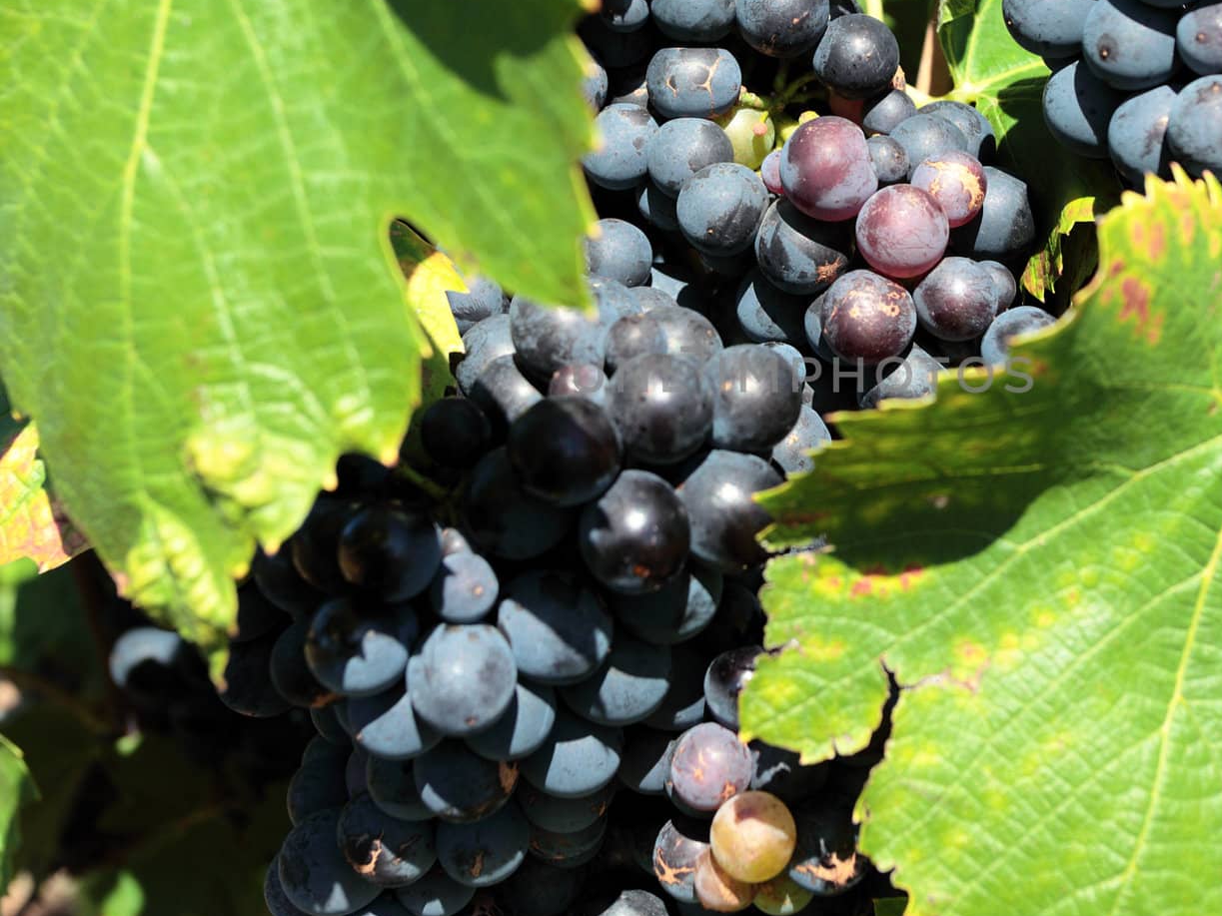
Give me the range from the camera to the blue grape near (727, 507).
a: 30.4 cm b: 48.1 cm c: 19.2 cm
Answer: a
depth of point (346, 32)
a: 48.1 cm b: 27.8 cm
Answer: b
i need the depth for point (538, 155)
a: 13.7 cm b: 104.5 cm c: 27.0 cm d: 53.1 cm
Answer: c
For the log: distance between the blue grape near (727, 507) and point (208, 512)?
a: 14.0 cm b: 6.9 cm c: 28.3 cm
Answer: b
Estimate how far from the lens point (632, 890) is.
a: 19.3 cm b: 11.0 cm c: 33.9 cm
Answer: c
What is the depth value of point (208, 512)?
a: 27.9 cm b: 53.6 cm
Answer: a
